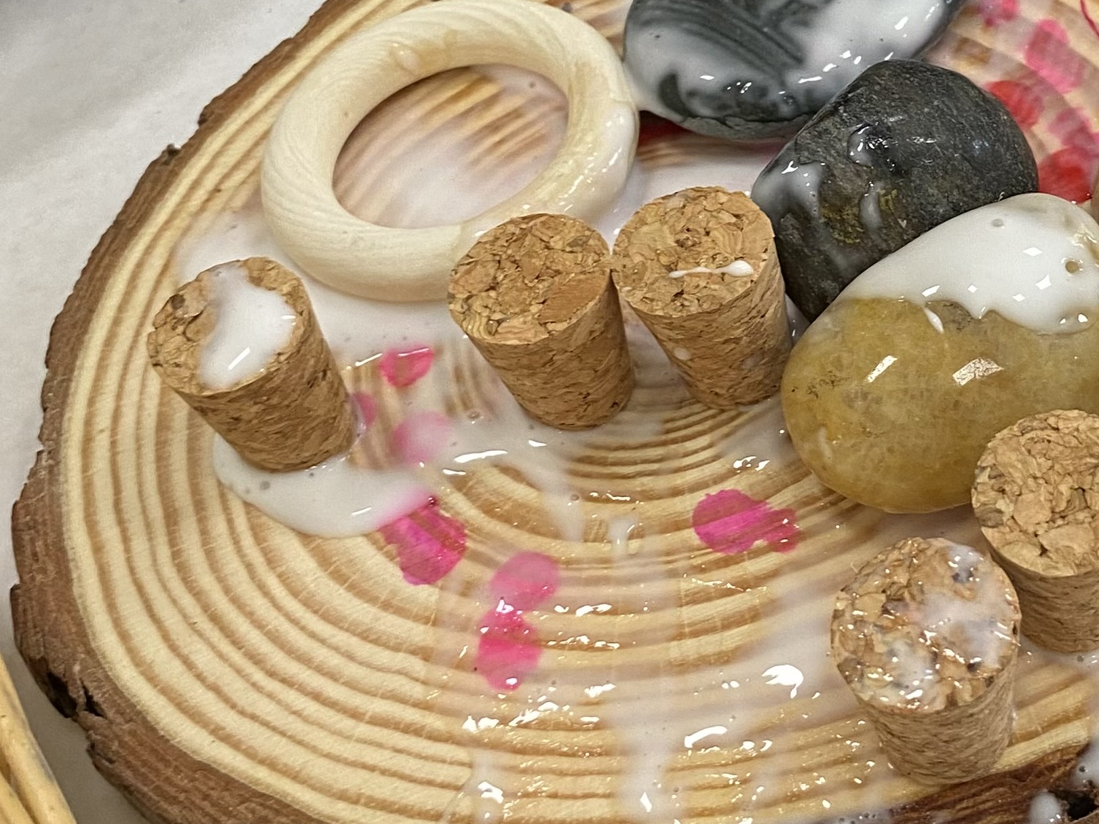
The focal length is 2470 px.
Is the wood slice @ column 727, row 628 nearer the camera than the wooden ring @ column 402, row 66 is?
yes
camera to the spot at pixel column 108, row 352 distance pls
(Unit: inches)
About 17.8 in.
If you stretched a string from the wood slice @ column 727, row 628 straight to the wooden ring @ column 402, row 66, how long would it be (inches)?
About 5.4 in.
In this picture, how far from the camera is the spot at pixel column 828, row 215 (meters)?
0.416 m.
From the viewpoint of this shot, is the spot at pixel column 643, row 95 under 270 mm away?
no
